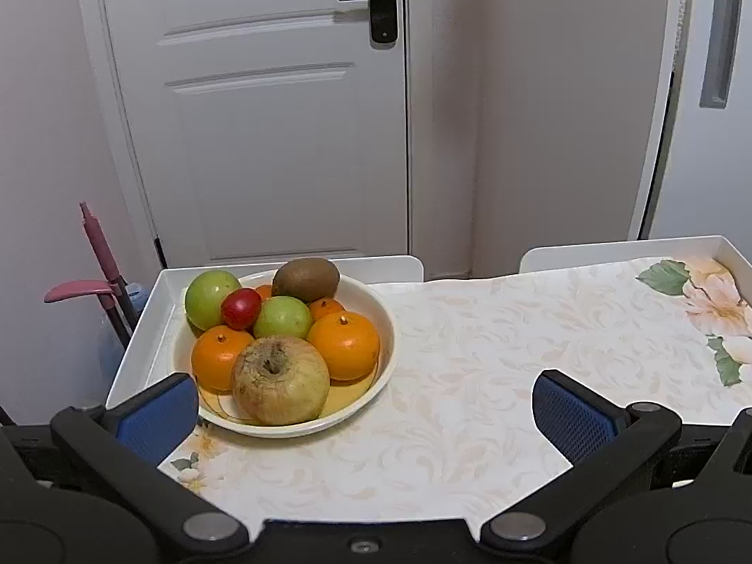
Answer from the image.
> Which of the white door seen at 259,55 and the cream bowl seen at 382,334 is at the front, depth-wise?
cream bowl
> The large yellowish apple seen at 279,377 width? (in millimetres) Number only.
71
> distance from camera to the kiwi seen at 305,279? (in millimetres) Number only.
458
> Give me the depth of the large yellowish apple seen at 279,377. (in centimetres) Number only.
35.5
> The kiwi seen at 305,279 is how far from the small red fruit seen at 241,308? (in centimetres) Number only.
7.0
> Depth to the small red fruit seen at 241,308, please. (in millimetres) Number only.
413
